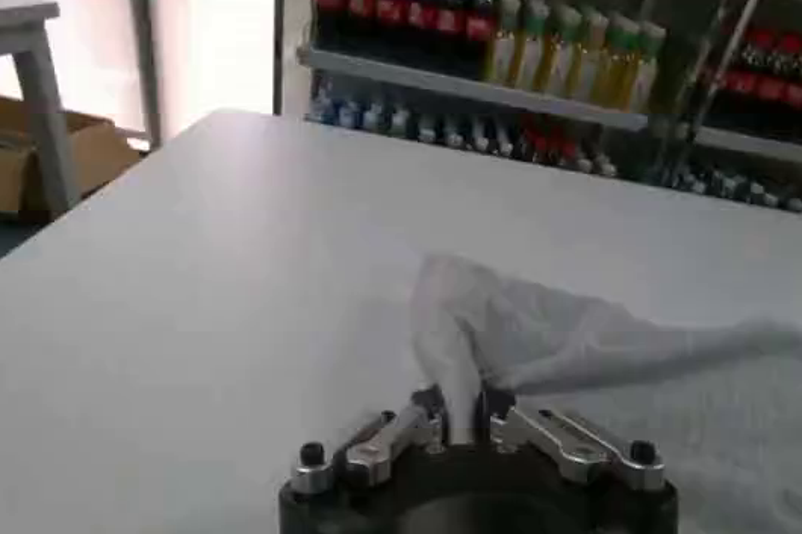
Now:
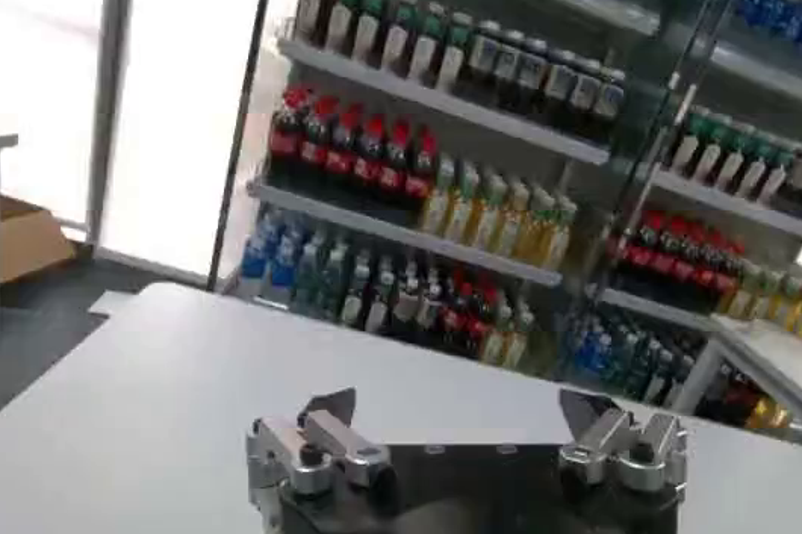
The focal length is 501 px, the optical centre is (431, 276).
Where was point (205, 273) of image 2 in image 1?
hidden
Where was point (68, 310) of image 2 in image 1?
hidden
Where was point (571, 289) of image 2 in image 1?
[659, 133]
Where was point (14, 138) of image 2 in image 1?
[54, 7]
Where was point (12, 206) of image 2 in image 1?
[77, 119]
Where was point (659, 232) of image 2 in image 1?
[765, 52]
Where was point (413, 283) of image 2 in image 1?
[483, 143]
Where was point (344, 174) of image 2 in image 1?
[397, 24]
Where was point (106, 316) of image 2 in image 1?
hidden
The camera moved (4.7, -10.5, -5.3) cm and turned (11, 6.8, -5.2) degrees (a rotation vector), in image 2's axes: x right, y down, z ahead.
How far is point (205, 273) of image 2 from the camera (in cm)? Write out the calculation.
Same point in image 1: hidden, so can't triangulate
Depth by eye ≈ 202.0 cm
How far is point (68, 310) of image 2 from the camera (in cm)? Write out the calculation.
Same point in image 1: hidden, so can't triangulate
Depth by eye ≈ 165.2 cm
